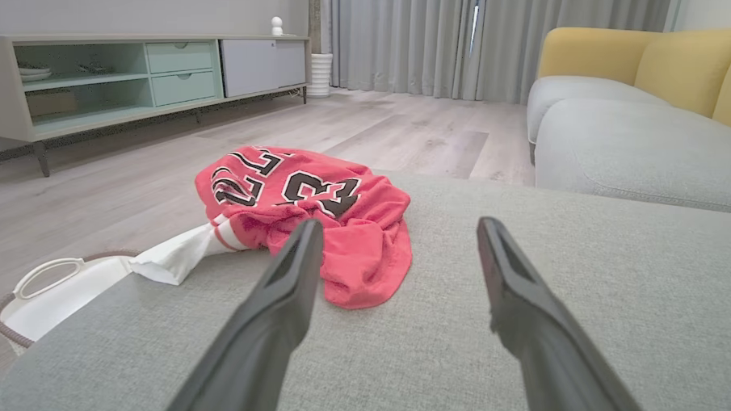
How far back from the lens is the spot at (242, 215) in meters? 0.32
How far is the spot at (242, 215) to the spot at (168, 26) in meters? 2.48
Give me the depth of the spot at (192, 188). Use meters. 1.51
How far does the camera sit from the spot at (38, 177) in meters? 1.57
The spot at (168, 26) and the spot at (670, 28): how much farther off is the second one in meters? 0.49
